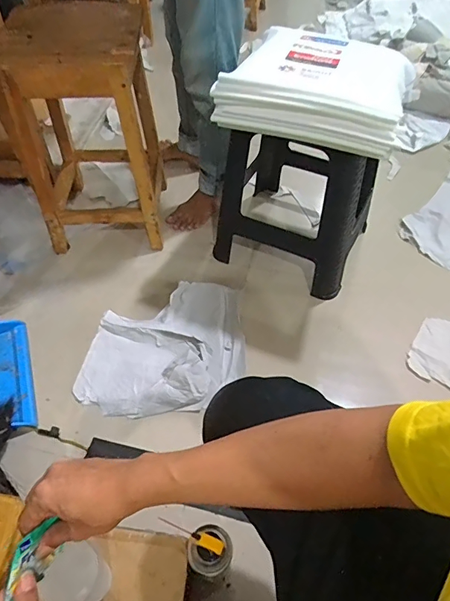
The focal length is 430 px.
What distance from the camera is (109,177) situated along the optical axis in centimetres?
134.4

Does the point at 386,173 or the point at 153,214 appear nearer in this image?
the point at 153,214

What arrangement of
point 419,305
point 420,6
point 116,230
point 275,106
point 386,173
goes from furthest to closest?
point 420,6
point 386,173
point 116,230
point 419,305
point 275,106

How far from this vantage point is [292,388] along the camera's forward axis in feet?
1.744

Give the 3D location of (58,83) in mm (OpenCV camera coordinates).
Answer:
(-330, -430, 849)

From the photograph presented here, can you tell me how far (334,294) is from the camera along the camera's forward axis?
3.587 ft

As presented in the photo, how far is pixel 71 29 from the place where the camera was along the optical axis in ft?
2.788

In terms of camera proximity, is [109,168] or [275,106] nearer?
[275,106]

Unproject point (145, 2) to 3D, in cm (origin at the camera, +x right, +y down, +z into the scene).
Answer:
(-31.2, -117.1, 168.4)

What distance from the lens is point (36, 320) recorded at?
1.025 meters

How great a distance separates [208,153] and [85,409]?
2.303 ft

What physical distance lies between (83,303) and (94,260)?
15.7 cm

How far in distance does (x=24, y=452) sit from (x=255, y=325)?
1.861ft

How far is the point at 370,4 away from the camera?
1.870m

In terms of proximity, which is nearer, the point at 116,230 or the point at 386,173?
the point at 116,230

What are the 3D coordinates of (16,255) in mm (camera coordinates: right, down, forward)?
(-569, -123, 1166)

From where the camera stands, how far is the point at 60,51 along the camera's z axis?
32.54 inches

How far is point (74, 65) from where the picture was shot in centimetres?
83.0

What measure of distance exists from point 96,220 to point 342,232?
63.3 centimetres

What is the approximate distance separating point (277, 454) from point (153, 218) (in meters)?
0.840

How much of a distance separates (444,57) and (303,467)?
1572 millimetres

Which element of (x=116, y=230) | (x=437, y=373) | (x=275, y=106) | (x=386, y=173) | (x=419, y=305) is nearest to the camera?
(x=275, y=106)

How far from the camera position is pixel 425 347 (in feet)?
3.330
